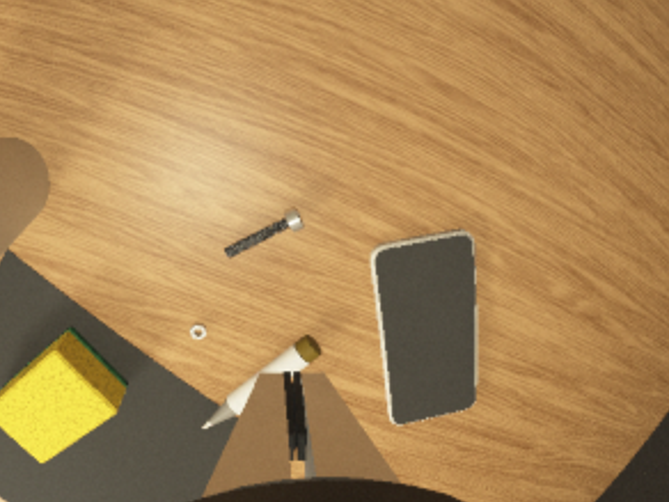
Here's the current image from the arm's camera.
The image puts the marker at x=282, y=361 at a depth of 0.314 metres.
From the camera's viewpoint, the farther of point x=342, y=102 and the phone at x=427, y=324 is the phone at x=427, y=324.
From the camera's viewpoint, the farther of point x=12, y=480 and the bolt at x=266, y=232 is point x=12, y=480.
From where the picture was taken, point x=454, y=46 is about 0.276 metres away.
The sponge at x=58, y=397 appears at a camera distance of 0.277 metres.
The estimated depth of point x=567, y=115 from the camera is 0.298 metres.
